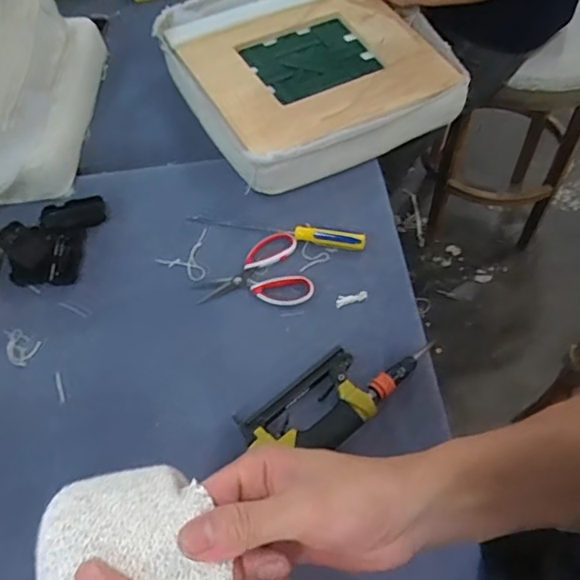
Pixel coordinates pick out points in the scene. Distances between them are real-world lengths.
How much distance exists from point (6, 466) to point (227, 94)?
702 mm

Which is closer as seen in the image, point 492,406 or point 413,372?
point 413,372

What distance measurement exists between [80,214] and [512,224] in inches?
56.02

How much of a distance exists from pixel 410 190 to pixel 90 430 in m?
1.45

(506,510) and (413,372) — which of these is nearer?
(506,510)

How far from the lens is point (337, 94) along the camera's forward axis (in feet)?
3.12

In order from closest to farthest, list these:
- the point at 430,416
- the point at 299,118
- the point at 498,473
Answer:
the point at 498,473 < the point at 430,416 < the point at 299,118

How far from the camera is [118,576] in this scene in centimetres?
26.6

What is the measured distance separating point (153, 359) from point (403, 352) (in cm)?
37.9

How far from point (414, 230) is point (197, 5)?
105.9cm

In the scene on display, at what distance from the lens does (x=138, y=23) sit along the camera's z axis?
51.52 inches

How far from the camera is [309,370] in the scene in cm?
77.8

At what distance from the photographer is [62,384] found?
78.9cm

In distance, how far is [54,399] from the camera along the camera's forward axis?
0.78 metres

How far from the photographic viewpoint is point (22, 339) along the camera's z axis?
82.8 centimetres

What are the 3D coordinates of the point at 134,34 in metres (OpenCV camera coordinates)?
(-0.368, -0.606, 1.273)

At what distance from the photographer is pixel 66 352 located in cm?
82.0

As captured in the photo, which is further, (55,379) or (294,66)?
(294,66)

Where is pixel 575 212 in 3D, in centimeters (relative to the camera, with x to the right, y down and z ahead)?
(95.8, -26.1, 184.2)

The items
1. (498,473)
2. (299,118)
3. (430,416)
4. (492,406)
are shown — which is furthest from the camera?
(492,406)

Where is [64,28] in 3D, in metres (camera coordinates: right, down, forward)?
(-0.479, -0.556, 1.136)

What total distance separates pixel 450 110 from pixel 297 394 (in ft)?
2.00

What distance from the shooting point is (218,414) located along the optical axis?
2.658 feet
